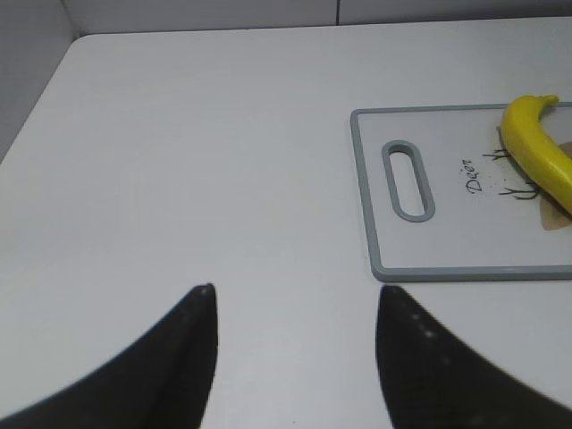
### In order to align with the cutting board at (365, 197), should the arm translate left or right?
right

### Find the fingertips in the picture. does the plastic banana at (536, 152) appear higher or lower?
higher

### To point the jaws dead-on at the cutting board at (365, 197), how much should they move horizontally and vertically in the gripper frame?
73 millimeters to the right; 77 millimeters down

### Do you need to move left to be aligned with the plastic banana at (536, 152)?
no

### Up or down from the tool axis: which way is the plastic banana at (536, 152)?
down

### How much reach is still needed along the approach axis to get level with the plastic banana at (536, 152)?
310 millimeters

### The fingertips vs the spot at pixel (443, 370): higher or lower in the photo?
higher

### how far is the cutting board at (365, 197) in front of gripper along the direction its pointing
307 millimeters

